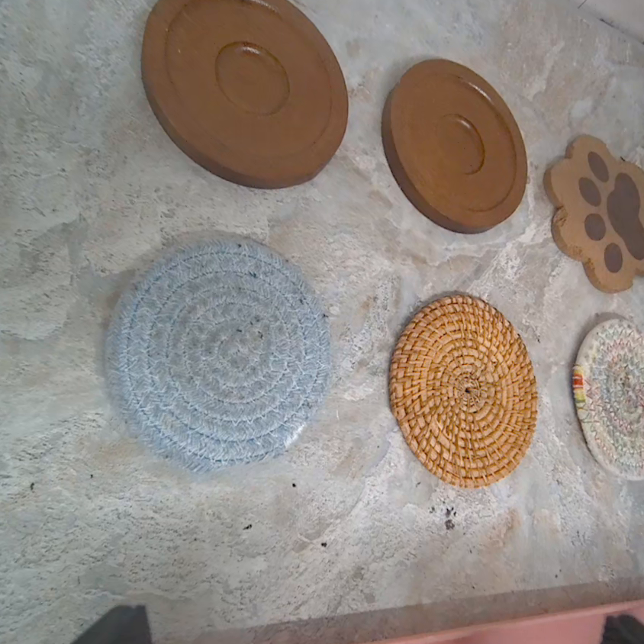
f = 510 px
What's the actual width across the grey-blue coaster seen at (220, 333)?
Roughly 4.1in.
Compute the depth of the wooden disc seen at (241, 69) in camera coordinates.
Roughly 11.0in.
